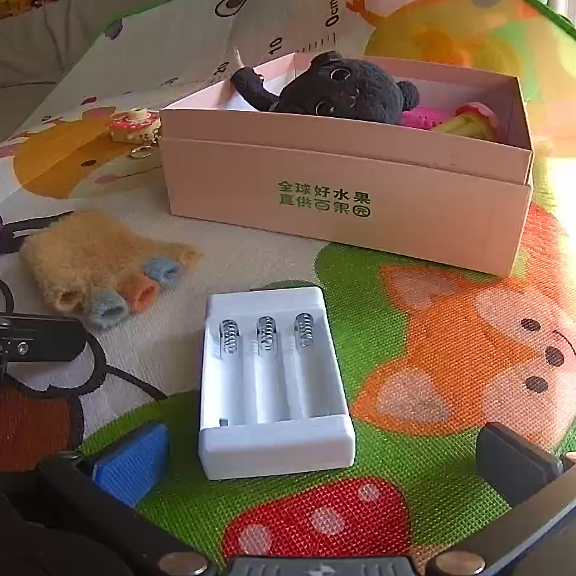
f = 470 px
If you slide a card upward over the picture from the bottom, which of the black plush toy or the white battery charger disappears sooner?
the white battery charger
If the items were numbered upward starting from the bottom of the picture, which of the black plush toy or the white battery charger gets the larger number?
the black plush toy
